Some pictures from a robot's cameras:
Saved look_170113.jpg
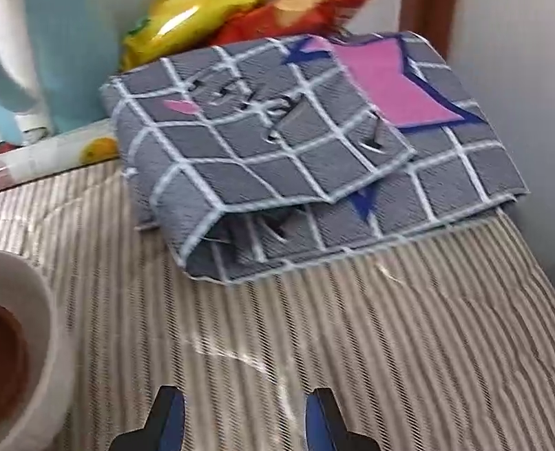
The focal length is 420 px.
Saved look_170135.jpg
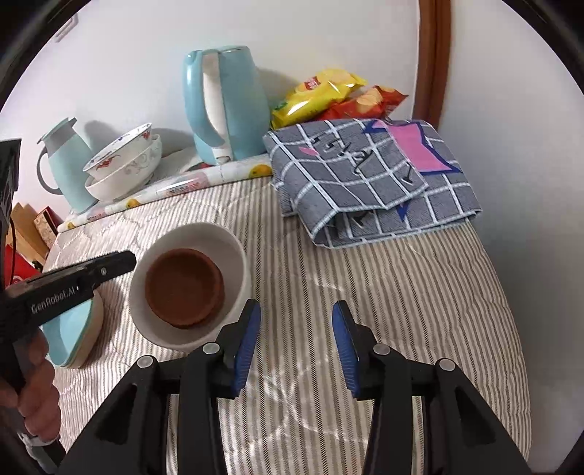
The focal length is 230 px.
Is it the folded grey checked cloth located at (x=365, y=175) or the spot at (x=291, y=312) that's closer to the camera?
spot at (x=291, y=312)

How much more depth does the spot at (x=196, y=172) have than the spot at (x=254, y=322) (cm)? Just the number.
21.4

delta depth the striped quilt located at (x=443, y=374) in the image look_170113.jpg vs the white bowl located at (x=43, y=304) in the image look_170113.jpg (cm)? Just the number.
3.2

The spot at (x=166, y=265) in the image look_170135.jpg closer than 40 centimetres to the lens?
yes

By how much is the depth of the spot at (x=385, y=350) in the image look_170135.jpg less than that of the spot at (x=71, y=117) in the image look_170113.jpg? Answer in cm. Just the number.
25.9

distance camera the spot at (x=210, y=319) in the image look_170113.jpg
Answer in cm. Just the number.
22.8

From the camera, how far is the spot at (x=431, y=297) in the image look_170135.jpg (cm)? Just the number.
20.1

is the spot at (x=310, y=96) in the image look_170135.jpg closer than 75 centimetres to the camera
yes

